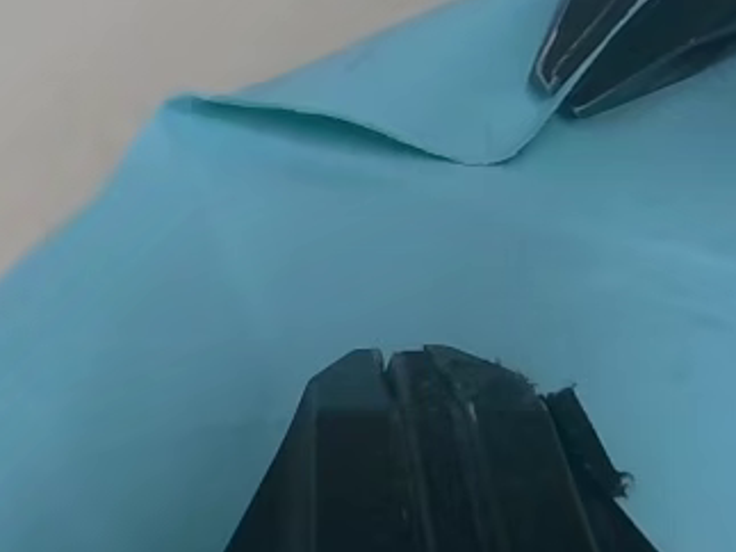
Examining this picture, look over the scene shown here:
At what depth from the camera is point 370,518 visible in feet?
0.201

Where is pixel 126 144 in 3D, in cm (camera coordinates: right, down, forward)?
(-3.2, -1.7, 11.7)

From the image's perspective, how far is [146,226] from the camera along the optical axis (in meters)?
0.106

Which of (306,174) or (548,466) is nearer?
(548,466)

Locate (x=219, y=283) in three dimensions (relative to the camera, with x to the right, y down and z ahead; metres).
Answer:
(-0.017, 0.001, 0.102)

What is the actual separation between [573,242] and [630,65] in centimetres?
2.2

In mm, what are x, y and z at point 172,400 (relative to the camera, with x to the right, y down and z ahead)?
(-21, 13, 93)

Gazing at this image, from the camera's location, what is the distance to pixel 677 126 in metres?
0.114

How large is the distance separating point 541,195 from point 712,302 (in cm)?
2.3

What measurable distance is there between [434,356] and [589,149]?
0.046 metres

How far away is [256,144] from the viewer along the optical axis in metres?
0.113

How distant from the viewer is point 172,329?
98 millimetres

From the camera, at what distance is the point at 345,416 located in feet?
0.228

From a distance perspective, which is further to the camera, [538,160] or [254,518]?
[538,160]

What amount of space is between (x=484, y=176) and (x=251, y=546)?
0.196 feet

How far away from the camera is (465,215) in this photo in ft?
0.352

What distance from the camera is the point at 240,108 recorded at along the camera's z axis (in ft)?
0.382

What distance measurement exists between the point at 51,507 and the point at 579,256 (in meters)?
0.063

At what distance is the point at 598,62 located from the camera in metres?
0.109

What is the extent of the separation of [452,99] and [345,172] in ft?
0.056
